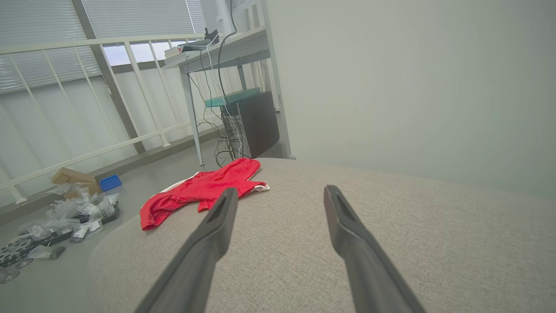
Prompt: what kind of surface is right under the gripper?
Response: a beige, speckled, rounded surface

Prompt: Which lies at a shorter distance from the camera: the point at x=460, y=253 or the point at x=489, y=140?
Response: The point at x=460, y=253

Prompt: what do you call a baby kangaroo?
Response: a joey

Prompt: Give me the depth of the point at x=314, y=124.
Response: 824 mm

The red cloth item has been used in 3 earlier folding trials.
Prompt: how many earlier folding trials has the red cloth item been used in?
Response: It's been used in 3 earlier folding trials.

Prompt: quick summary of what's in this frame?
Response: A gripper's two fingers point over a beige surface with a red cloth item on it, with a desk, cables, a white railing and some plastic-wrapped clutter on the floor behind.

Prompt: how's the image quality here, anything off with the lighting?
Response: The light is soft and even, but the picture looks a bit hazy and low in contrast.

Prompt: Estimate the distance between the camera and the garment located at x=203, y=189.
Response: 458 mm

